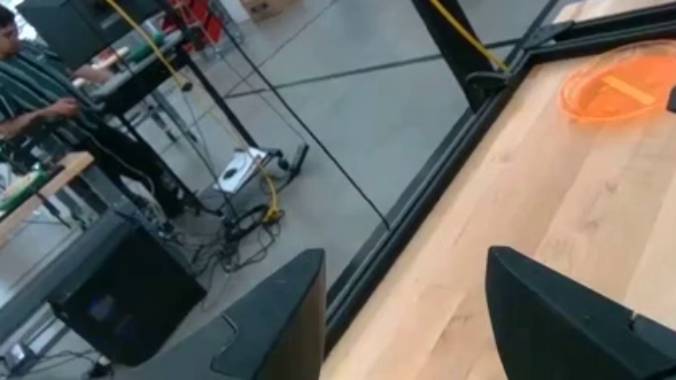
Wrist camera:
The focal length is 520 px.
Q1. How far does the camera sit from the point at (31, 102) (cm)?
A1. 259.5 cm

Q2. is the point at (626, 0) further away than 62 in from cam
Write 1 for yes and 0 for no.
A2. 0

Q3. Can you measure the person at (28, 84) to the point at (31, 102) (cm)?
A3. 8.7 cm

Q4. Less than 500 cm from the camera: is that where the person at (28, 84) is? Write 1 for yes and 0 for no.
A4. 1

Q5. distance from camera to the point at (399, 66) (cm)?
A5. 351.5 cm

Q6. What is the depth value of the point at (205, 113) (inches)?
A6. 151.2 in

